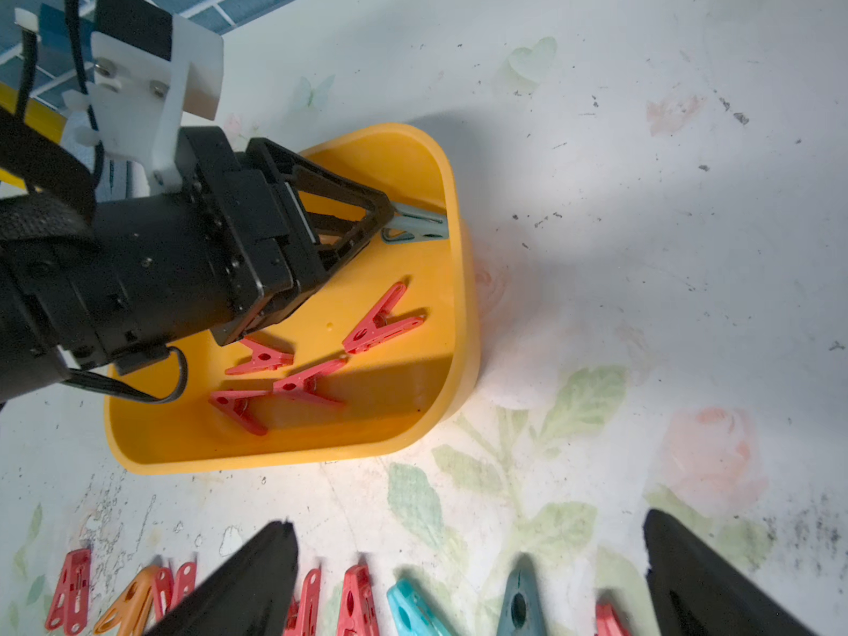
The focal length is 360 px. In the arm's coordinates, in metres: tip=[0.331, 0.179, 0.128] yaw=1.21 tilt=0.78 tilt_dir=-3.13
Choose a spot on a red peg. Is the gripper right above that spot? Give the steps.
Red peg: at (267, 359)
Spot straight below the gripper: (533, 476)
Offset right in the image ≈ -0.193 m
Offset up in the image ≈ 0.068 m
Image right, in the arm's axes = (cos(yaw), sin(yaw)) = (cos(1.21), sin(1.21)) = (0.353, 0.936)
Image up, in the arm's axes = (-sin(yaw), cos(yaw)) = (-0.936, 0.353)
Move = offset right × image right + offset up × image up = -0.193 × (0.353, 0.936) + 0.068 × (-0.936, 0.353) = (-0.132, -0.157) m
New position = tip + move = (0.331, 0.179) + (-0.132, -0.157) = (0.199, 0.022) m
Distance to move = √((-0.132)² + (-0.157)²) = 0.205 m
Lined up (within 0.02 m)? 0.205 ≥ 0.02, so no
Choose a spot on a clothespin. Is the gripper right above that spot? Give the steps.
Clothespin: at (374, 330)
Spot straight below the gripper: (533, 476)
Offset right in the image ≈ -0.098 m
Offset up in the image ≈ 0.082 m
Image right, in the arm's axes = (cos(yaw), sin(yaw)) = (cos(1.21), sin(1.21)) = (0.353, 0.936)
Image up, in the arm's axes = (-sin(yaw), cos(yaw)) = (-0.936, 0.353)
Move = offset right × image right + offset up × image up = -0.098 × (0.353, 0.936) + 0.082 × (-0.936, 0.353) = (-0.111, -0.063) m
New position = tip + move = (0.331, 0.179) + (-0.111, -0.063) = (0.220, 0.116) m
Distance to move = √((-0.111)² + (-0.063)²) = 0.128 m
Lined up (within 0.02 m)? 0.128 ≥ 0.02, so no
